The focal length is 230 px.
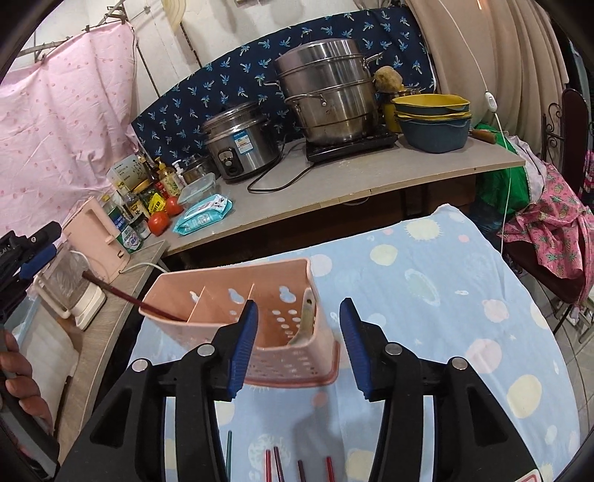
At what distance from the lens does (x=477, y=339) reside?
7.63 inches

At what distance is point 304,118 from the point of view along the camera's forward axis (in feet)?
1.996

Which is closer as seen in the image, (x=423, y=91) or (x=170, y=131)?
(x=423, y=91)

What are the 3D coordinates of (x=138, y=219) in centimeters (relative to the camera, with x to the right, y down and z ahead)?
(-62.0, -11.5, 72.9)

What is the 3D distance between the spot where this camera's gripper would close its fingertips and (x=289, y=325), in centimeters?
13.2

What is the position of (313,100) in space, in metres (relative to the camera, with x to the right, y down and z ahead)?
(0.042, -0.408, 0.536)

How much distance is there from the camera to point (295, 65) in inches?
19.01

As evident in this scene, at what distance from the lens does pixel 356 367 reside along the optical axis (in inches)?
3.17

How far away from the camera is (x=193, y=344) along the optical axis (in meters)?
0.204

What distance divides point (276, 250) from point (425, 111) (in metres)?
0.584

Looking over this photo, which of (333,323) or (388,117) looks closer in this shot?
(333,323)

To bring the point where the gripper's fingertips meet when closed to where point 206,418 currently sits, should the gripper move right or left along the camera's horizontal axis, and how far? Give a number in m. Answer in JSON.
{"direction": "left", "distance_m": 0.026}

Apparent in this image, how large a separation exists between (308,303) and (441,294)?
0.617 ft

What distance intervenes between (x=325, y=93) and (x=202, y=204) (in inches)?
18.59

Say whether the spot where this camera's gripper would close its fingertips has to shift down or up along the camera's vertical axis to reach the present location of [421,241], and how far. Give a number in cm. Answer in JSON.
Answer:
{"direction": "up", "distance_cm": 5.0}

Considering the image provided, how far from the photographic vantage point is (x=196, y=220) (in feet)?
1.958

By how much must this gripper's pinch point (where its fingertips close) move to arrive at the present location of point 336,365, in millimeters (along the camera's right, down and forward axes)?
(42, 96, 108)

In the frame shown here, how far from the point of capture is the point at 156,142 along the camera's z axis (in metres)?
0.941

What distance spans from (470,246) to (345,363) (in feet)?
0.873

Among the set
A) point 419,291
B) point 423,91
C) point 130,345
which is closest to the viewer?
point 419,291

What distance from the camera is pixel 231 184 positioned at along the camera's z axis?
0.814 m

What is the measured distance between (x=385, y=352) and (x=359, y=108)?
0.668 metres

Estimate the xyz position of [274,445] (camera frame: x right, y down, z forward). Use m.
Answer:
(-0.026, 0.214, 0.183)

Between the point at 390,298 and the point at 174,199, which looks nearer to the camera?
the point at 390,298

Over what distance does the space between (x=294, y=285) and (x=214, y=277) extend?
0.082 meters

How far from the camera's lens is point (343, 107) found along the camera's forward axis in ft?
1.778

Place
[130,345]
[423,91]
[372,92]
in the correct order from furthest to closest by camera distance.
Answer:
[423,91] → [372,92] → [130,345]
